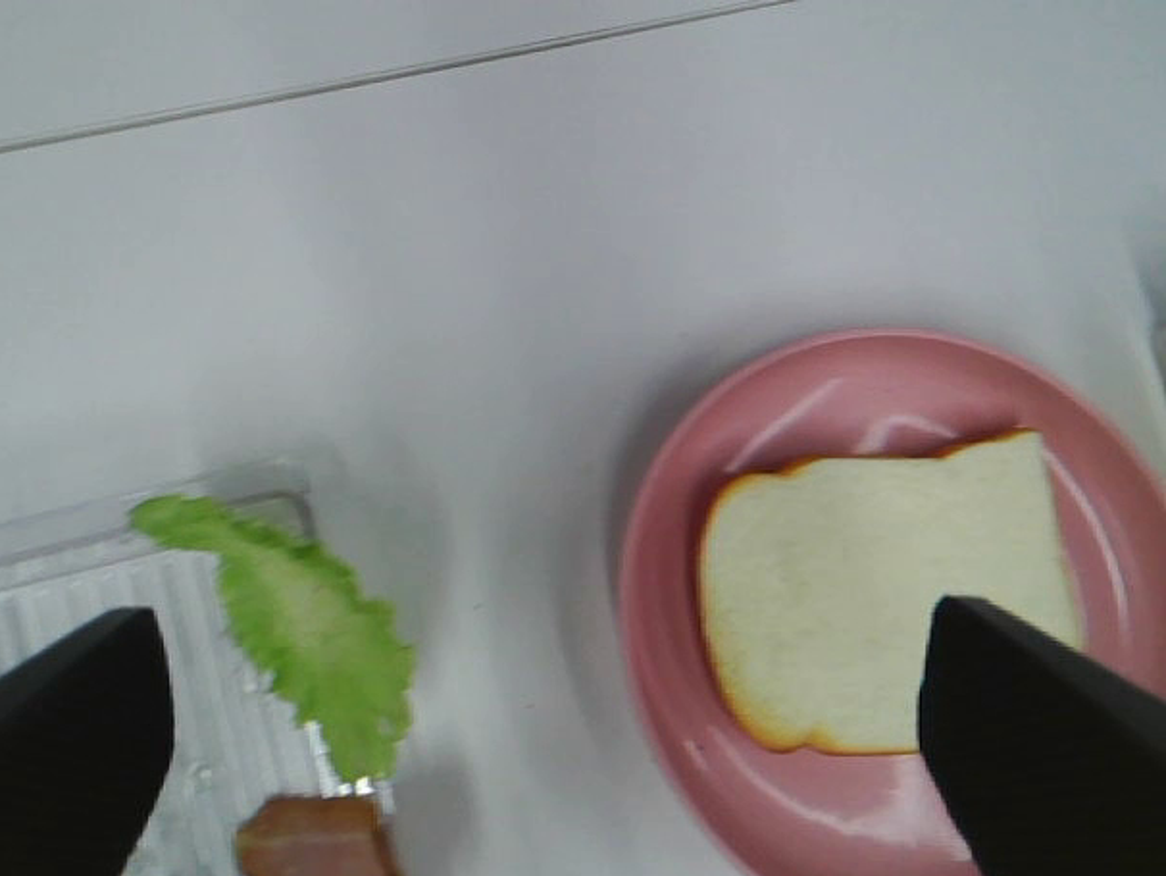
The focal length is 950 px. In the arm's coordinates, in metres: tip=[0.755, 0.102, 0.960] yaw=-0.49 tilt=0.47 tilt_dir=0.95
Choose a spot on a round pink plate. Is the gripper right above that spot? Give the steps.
Round pink plate: pixel (851, 836)
Going straight down, the gripper lands at: (489, 569)
Error right in the picture ≈ 0.129 m
Error up in the picture ≈ -0.091 m
Picture right, in the arm's axes = (cos(yaw), sin(yaw)) = (cos(-0.49), sin(-0.49)) = (0.882, -0.471)
Picture up, in the arm's axes = (-sin(yaw), cos(yaw)) = (0.471, 0.882)
Move = error right × picture right + error up × picture up = 0.129 × (0.882, -0.471) + (-0.091) × (0.471, 0.882) = (0.071, -0.141) m
Target = tip + move = (0.755, 0.102) + (0.071, -0.141) = (0.826, -0.039) m
Length of the move = √(0.071² + (-0.141)²) = 0.158 m
Lined up (within 0.02 m)? 0.158 ≥ 0.02, so no
